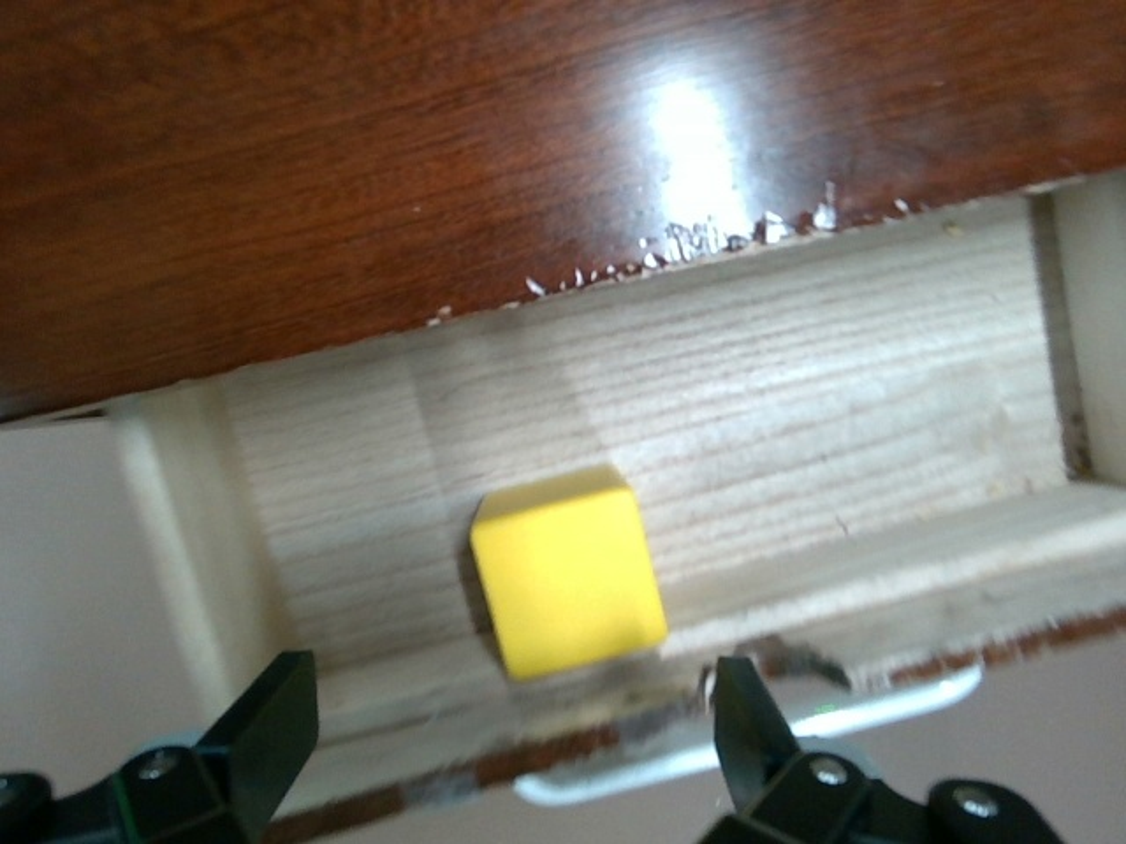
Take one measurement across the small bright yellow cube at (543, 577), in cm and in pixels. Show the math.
True size ≈ 4.9 cm
Opposite edges: (486, 592), (648, 550)
Size in pixels = √((648 − 486)² + (592 − 550)²) = 167 px
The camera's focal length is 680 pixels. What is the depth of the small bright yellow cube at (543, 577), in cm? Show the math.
Distance = focal length × true size ÷ size in pixels = 680 × 4.9 ÷ 167 = 20.0 cm
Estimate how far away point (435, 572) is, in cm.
24.3
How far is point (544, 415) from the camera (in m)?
0.24
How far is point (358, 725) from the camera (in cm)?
21.1
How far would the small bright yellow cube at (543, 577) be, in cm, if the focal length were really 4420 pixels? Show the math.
Distance = focal length × true size ÷ size in pixels = 4420 × 4.9 ÷ 167 = 129.7 cm
